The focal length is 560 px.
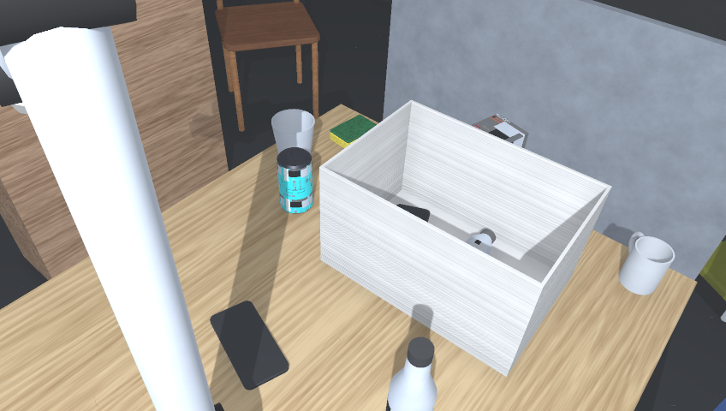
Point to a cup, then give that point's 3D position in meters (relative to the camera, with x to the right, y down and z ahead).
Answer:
(293,125), at (-0.152, -0.175, 1.226)

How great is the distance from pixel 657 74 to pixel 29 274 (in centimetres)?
212.1

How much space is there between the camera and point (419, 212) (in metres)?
1.123

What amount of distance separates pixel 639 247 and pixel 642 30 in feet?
1.359

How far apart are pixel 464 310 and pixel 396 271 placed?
0.125m

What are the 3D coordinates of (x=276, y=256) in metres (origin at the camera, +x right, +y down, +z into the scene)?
(-0.159, 0.094, 1.037)

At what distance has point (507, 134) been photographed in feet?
3.301

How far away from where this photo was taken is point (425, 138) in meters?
1.065

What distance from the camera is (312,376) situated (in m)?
0.861

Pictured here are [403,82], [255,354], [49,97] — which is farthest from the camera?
[403,82]

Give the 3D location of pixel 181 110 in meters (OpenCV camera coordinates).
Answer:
(-0.672, -0.351, 2.085)

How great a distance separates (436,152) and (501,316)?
0.372 metres

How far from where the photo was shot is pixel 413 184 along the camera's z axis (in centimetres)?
115.3

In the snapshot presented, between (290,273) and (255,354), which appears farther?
(290,273)

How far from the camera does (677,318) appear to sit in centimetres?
97.0

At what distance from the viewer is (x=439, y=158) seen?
1.069 meters

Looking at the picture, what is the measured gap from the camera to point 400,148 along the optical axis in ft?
3.566

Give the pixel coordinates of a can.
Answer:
[294,180]

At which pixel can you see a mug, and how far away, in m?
(642, 269), 0.971 m

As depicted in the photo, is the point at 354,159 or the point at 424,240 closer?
the point at 424,240

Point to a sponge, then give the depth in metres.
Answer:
[350, 130], 1.293 metres
